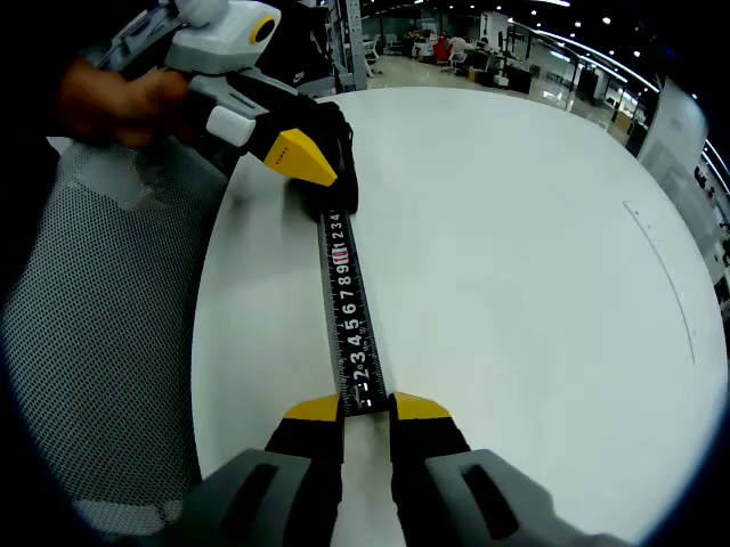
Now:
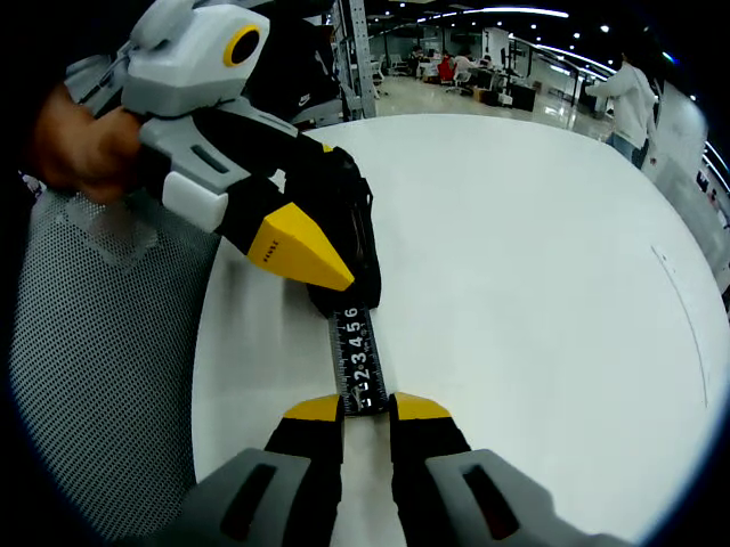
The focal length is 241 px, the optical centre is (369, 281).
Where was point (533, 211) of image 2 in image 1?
[497, 158]
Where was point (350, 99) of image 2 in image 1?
[343, 76]
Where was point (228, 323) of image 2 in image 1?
[238, 237]
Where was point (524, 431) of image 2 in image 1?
[487, 310]
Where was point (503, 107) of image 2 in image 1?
[499, 88]
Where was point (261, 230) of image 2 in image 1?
[277, 141]
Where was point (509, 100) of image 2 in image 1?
[505, 82]
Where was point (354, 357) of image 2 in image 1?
[339, 236]
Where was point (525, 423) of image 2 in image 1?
[487, 303]
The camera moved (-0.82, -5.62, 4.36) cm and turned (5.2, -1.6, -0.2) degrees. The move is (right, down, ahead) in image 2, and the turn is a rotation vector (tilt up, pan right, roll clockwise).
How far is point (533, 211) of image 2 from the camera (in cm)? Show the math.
In image 1: (497, 158)
Lens distortion: too large to triangulate
Depth by eye ~ 20.9 cm
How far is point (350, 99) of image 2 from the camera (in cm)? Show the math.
In image 1: (343, 76)
Lens distortion: too large to triangulate
Depth by eye ~ 72.2 cm
